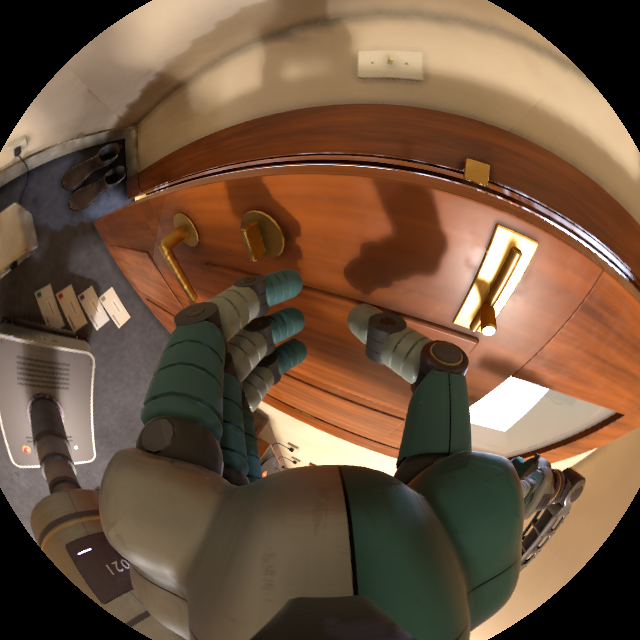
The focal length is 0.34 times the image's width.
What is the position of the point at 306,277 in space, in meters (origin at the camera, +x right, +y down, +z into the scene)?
(-0.015, -0.048, 0.243)

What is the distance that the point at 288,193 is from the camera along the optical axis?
169mm

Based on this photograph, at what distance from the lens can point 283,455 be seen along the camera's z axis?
161.5 centimetres

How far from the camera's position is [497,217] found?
10.3cm

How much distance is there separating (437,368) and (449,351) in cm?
1.6

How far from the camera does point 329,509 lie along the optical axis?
2.7cm

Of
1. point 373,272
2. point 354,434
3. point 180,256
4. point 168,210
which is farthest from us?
point 354,434

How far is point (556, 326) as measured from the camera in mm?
121

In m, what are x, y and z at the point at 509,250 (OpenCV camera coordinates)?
(0.138, -0.051, 0.110)

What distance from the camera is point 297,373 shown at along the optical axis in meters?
0.506

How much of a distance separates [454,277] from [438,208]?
0.062 metres

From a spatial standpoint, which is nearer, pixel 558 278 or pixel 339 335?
pixel 558 278

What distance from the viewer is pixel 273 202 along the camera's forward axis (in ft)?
0.599

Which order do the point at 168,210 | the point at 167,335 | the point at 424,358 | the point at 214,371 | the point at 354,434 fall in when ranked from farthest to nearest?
1. the point at 167,335
2. the point at 354,434
3. the point at 168,210
4. the point at 424,358
5. the point at 214,371

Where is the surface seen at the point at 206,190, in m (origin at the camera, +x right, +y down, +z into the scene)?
(-0.133, -0.152, 0.200)

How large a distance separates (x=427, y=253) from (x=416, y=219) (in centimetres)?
3.0

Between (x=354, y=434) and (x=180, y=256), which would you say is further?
(x=354, y=434)

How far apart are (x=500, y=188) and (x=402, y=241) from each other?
0.299m

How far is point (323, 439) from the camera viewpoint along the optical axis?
1004 millimetres

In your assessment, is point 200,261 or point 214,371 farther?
point 200,261

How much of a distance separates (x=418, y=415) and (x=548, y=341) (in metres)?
0.196

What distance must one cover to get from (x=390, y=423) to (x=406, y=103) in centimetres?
67.9

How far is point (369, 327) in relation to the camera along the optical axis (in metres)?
0.165
